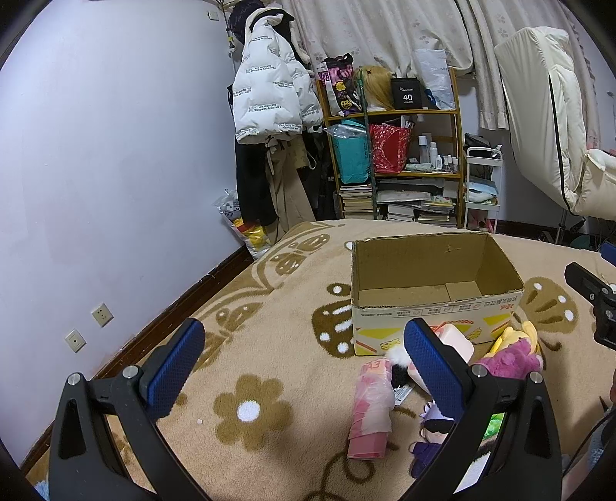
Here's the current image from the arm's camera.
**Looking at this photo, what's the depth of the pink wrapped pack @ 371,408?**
approximately 22.0 cm

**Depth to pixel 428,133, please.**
approximately 102.9 cm

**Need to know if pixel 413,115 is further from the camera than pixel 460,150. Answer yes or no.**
yes

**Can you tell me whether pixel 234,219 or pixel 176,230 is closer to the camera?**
pixel 176,230

